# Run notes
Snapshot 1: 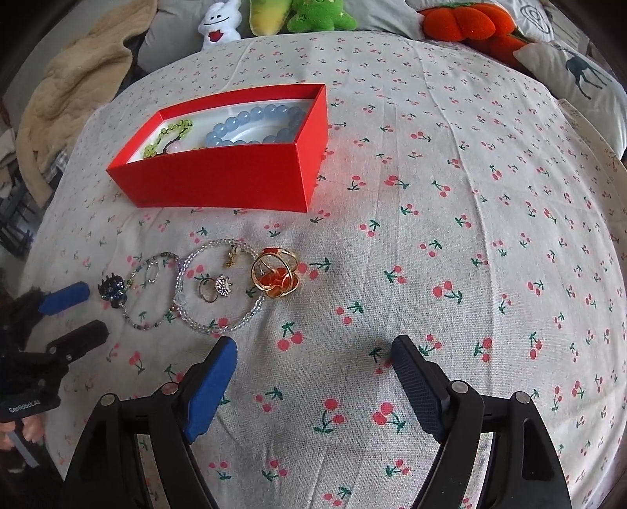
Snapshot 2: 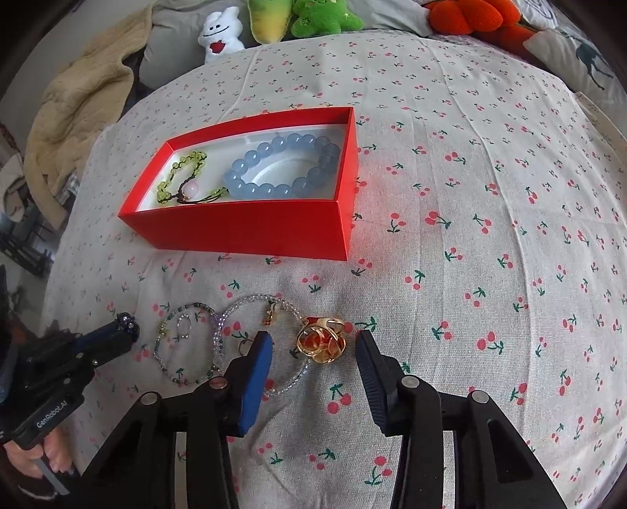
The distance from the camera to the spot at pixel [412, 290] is 12.9 cm.
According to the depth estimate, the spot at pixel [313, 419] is 11.1 cm from the camera.
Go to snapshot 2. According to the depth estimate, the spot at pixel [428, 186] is 15.7 cm from the camera.
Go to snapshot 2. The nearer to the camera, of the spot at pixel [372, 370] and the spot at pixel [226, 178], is the spot at pixel [372, 370].
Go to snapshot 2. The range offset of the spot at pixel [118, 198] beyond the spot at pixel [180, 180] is 8.4 cm.
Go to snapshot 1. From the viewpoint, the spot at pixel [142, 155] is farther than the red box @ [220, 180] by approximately 2.2 cm.
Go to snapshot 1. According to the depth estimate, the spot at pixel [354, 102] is 20.0 cm from the camera.
